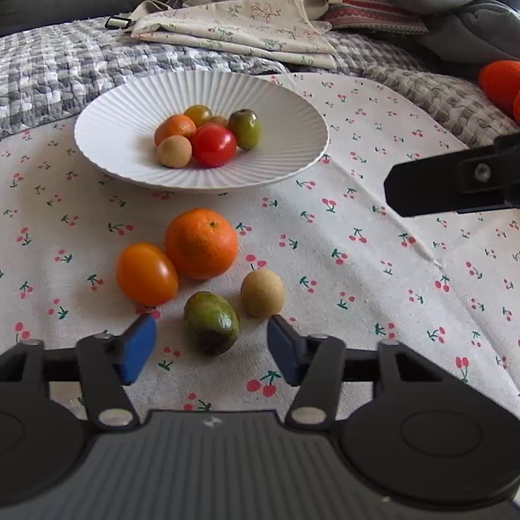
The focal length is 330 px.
Jaw opening for the green fruit near <212, 322>? Roughly is fine. Tell me briefly.
Roughly 0.03 m.
Guess how far the orange tomato near <147, 274> is from the lens. Roughly is fine. Tell me briefly.
Looks like 0.17 m.
Quick check: how far is the cherry-print cloth near <392, 300> from the orange tomato near <147, 274>? Roughly is fine. Tell me briefly.
They're about 0.15 m apart.
I'm curious how wide the orange tomato near <147, 274> is. Roughly is fine. Tell me briefly.
Roughly 0.04 m.
Camera-to-cherry-print cloth near <392, 300> range? Roughly is fine. Tell me briefly.
Close to 0.19 m.
Which has more distance from the camera: the tan fruit near <262, 292> or the white plate near <128, 124>? Tell me briefly.
I think the white plate.
